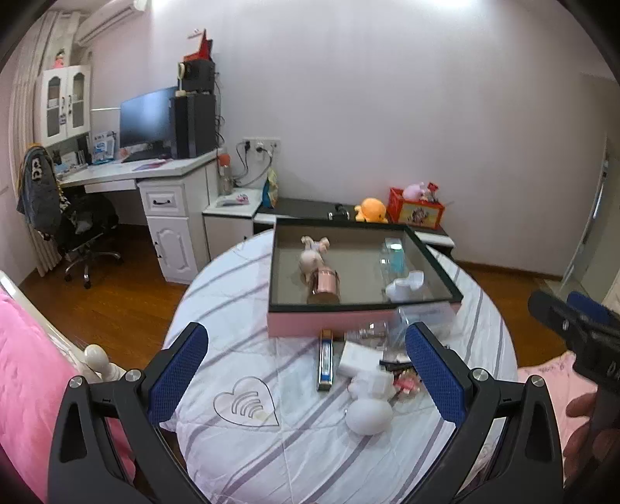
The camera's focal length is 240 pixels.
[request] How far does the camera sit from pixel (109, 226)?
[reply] 4.2 ft.
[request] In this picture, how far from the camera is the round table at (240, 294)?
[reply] 1.2 ft.
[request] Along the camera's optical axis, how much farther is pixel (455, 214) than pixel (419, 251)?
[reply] 3.5 ft.
